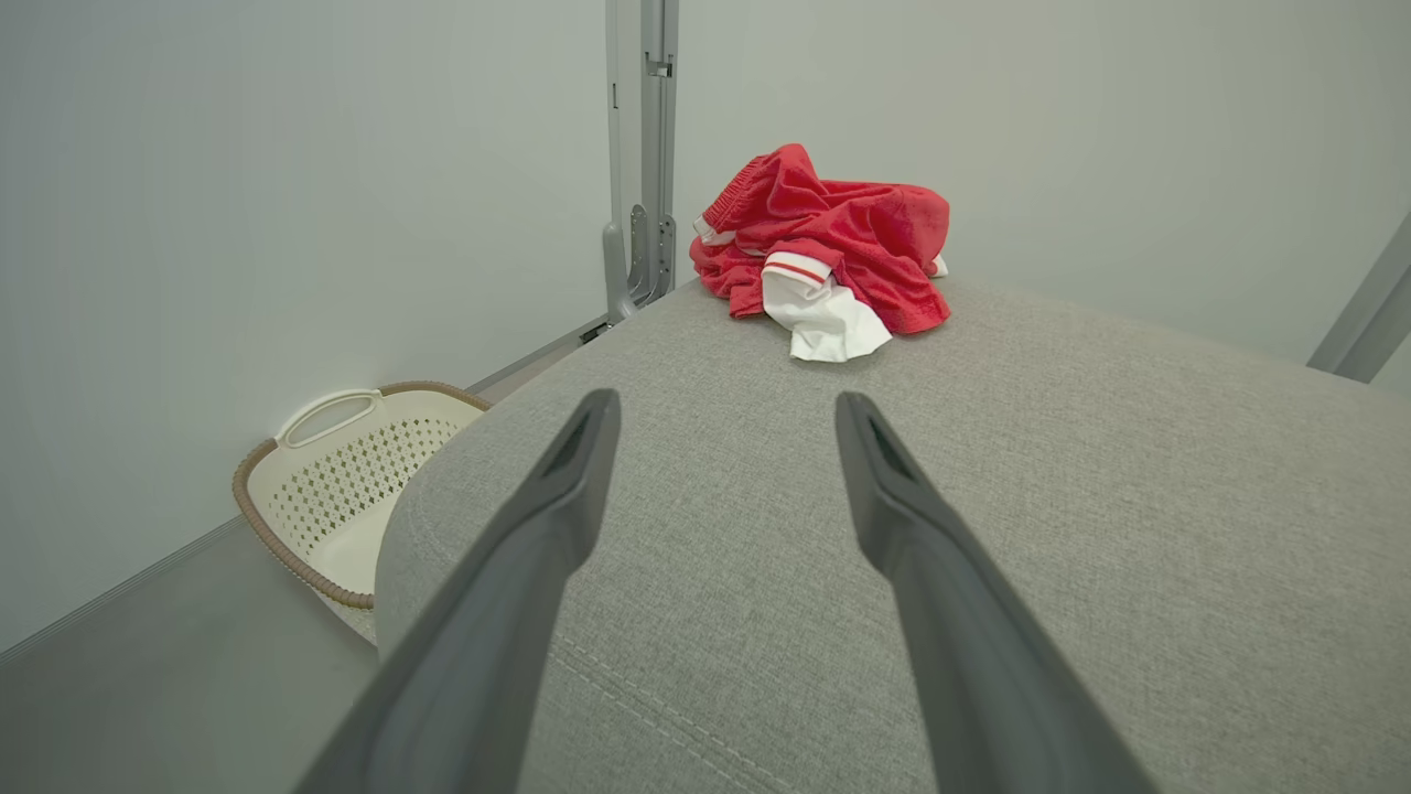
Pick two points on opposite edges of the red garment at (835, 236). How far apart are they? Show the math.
Physical span ≈ 18.8 cm
Opposite edges: (709, 225), (942, 247)
Span in the image = √((942 − 709)² + (247 − 225)²) = 234 px
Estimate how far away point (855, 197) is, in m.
0.38
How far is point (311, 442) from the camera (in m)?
0.60
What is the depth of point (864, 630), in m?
0.22
